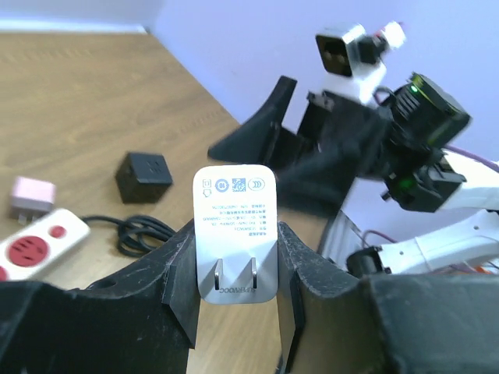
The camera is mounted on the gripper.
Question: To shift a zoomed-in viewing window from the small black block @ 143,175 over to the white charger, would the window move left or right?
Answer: right

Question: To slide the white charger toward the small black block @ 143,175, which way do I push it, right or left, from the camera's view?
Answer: left

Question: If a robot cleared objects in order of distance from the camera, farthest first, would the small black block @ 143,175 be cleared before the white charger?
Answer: yes

